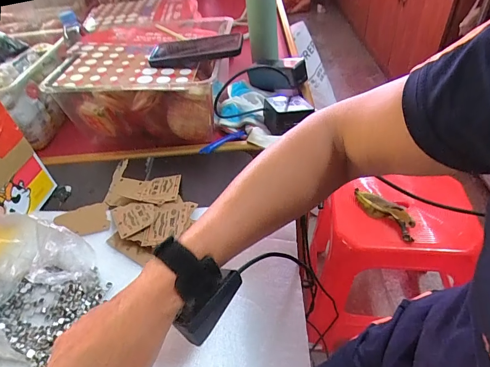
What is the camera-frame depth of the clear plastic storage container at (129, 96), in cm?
64.8
